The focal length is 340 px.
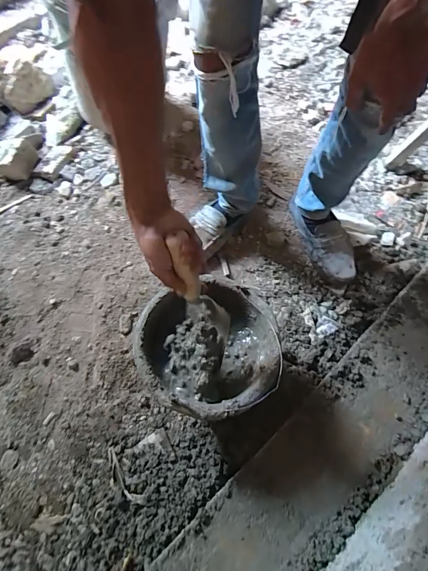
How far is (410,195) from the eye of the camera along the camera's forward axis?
2.976 feet

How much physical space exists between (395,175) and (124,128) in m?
0.819

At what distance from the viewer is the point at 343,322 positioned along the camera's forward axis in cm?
74.1

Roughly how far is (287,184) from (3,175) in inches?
32.32

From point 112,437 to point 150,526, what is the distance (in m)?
0.168

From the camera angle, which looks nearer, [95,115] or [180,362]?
[180,362]

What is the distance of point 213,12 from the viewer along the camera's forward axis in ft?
1.418

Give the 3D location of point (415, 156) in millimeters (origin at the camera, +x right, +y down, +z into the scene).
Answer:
(562, -358, 950)

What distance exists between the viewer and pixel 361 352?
2.281ft

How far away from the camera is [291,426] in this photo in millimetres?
644

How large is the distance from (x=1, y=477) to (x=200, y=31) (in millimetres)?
820

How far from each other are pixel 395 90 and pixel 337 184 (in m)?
0.274

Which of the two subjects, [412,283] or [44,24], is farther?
[44,24]

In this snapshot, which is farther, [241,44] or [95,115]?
[95,115]

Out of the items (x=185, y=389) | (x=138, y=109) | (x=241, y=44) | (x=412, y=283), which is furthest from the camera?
(x=412, y=283)

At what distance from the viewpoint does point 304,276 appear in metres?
0.825

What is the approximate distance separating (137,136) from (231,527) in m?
0.614

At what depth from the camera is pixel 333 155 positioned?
62.2 centimetres

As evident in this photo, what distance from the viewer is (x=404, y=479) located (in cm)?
54.6

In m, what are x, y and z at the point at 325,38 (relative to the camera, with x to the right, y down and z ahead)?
(0.391, -0.866, 1.198)

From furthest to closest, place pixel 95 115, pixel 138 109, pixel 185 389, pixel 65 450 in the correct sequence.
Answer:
pixel 95 115 → pixel 65 450 → pixel 185 389 → pixel 138 109

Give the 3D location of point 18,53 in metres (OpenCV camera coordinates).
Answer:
(-0.654, -0.776, 1.143)

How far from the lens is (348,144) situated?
1.917ft
